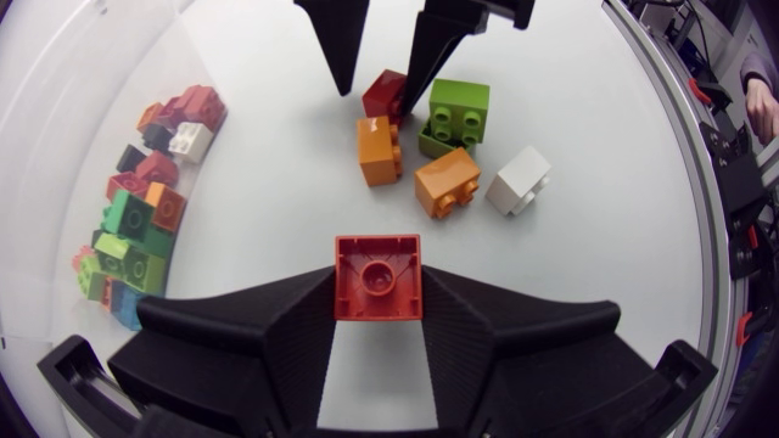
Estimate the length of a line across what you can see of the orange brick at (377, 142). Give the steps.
Real size ≈ 4.1 cm
Endpoints: (374, 118), (383, 184)
Size in pixels = √((383 − 374)² + (184 − 118)²) = 67 px
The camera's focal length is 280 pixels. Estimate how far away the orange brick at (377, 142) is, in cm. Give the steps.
Depth = focal length × real size / size in pixels = 280 × 4.1 / 67 = 17.1 cm
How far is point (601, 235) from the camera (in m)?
0.14
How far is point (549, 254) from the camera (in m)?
0.15
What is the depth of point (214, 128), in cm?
21.7
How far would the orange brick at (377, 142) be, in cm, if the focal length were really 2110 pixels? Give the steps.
Depth = focal length × real size / size in pixels = 2110 × 4.1 / 67 = 129.1 cm
